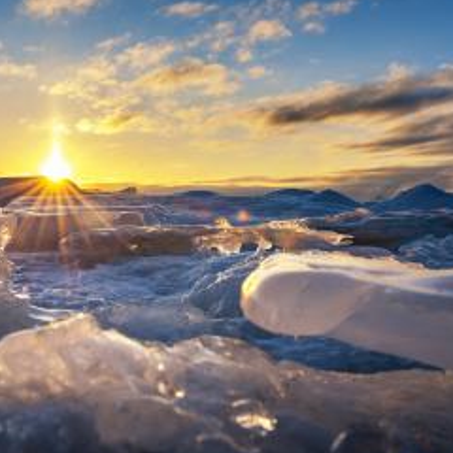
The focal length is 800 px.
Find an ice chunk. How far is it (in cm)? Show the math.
Position in the image: (193, 240)
Edges: (61, 248), (344, 236)
Span in the image = sqrt((344 - 61)^2 + (248 - 236)^2) = 283 px
Actual span ≈ 120.0 cm
Depth = focal length * actual span / span in the image = 800 * 120.0 / 283 = 339.2 cm
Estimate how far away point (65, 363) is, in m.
2.044
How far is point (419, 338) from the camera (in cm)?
201.3
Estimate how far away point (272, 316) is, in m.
2.051
